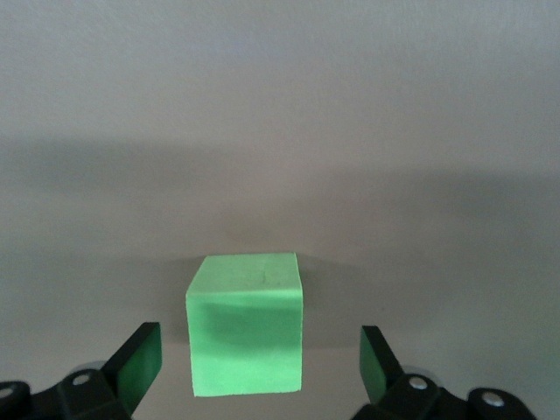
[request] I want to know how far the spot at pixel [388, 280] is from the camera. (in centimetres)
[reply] 23.3 centimeters
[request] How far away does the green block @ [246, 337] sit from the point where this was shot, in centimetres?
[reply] 16.8 centimeters
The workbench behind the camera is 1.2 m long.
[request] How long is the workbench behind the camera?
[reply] The workbench is 1.2 m long.
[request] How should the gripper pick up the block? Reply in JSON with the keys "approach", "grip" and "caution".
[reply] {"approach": "centre the open fingers on either side of the block", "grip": "close gently on two opposite side faces", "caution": "avoid squeezing hard, as the block's material is unknown"}
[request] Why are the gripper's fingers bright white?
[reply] They aren't white; the fingers are black, with a green tint on their inner faces.
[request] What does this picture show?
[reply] A light green block sits on a plain grey surface, with the two dark fingers of a gripper reaching in at the bottom.
